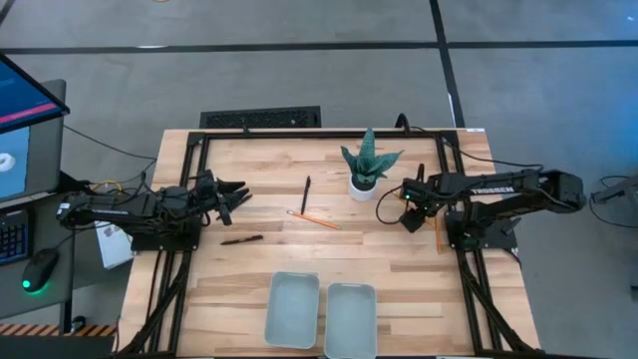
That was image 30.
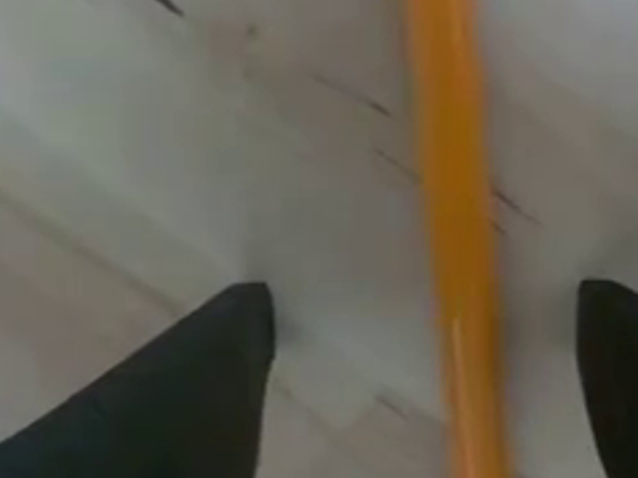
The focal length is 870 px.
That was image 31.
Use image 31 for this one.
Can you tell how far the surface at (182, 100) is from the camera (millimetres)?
104 mm

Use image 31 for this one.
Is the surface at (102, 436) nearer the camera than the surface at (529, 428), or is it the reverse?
The surface at (102, 436)

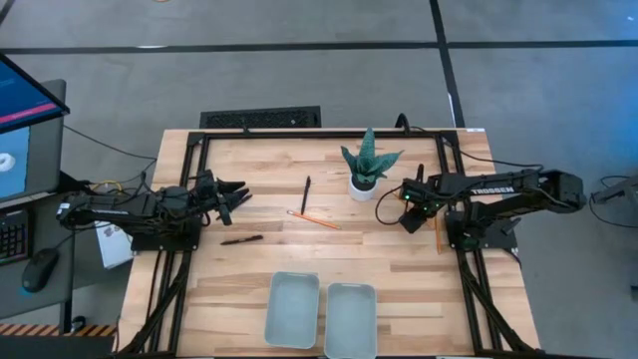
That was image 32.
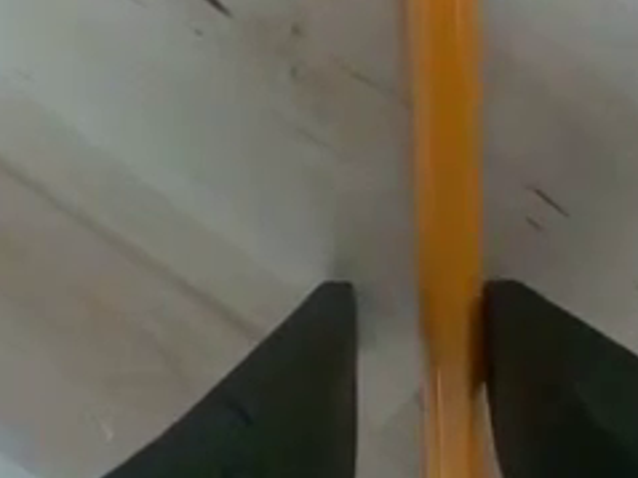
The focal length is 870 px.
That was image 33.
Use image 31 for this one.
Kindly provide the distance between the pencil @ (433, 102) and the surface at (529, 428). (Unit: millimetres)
49 mm

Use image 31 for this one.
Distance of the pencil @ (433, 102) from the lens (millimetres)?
101 mm

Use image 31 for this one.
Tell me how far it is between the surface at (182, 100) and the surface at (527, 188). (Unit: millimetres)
43 mm

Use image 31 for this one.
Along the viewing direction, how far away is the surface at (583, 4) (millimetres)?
99 mm

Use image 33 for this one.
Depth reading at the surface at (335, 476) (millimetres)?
80 mm

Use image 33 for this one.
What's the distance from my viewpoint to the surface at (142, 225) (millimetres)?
109 mm

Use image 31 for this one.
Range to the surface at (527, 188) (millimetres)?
107 mm

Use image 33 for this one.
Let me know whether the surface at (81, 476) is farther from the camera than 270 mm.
No

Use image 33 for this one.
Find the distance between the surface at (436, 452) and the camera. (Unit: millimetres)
115 mm

